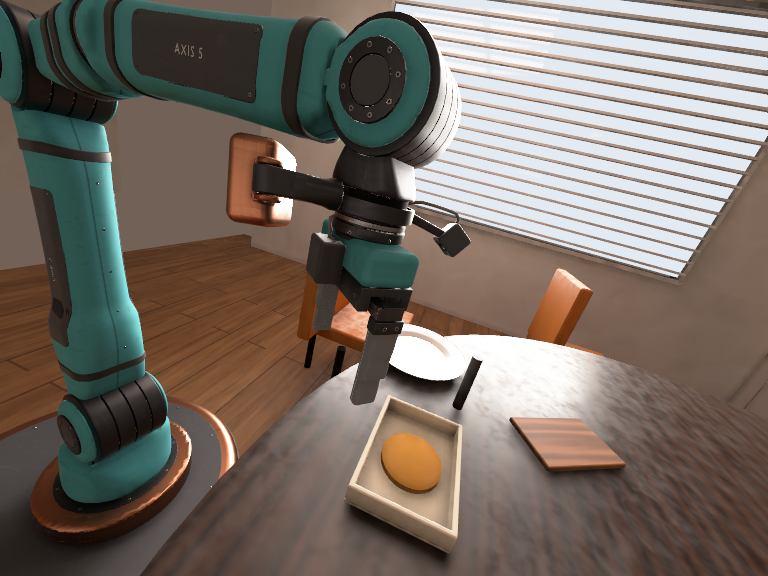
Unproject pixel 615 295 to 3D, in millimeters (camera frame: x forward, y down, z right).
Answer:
(2719, 70, 2150)

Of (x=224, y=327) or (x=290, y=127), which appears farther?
(x=224, y=327)

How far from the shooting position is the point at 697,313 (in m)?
2.579

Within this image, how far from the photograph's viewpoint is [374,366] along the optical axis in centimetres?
23.2

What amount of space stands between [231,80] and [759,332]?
13.292 ft

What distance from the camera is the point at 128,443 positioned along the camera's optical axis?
1.875ft

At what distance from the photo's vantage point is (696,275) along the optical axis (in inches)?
98.67

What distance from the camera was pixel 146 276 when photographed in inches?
93.78

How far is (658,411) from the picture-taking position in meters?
0.832

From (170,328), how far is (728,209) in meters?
4.194

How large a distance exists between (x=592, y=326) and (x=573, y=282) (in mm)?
1671

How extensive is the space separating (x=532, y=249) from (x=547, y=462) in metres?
2.623

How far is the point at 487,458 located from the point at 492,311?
2723mm

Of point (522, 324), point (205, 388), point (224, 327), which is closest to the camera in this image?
point (205, 388)

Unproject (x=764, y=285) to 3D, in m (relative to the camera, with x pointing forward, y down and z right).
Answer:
(2.398, -0.020, 3.116)

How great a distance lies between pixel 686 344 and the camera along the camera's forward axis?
2.668 meters

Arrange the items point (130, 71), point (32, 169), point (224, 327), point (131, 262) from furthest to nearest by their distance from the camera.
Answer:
1. point (131, 262)
2. point (224, 327)
3. point (32, 169)
4. point (130, 71)

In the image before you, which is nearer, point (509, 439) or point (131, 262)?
point (509, 439)

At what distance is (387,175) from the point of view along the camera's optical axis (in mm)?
210

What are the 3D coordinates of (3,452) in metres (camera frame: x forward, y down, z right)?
(0.653, 0.367, -0.848)

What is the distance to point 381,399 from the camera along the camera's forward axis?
603 millimetres

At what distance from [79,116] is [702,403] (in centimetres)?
169.2

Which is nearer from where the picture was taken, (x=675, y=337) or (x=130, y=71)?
(x=130, y=71)
